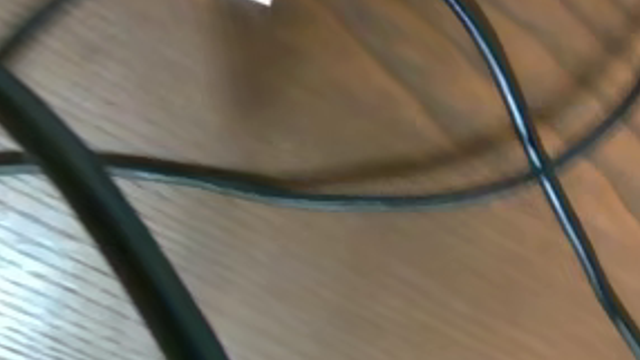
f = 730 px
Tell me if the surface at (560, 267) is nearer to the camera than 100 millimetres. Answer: no
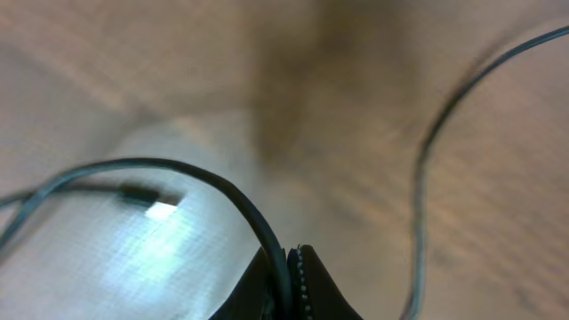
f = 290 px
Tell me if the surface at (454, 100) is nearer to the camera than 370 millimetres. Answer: yes
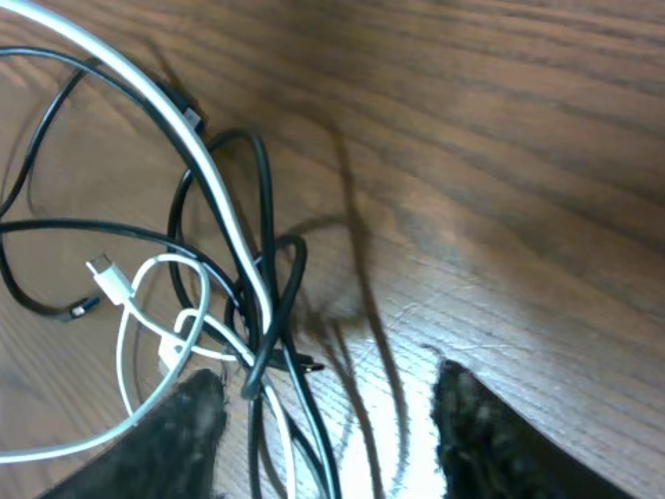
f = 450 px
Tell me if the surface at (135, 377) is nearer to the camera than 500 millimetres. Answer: yes
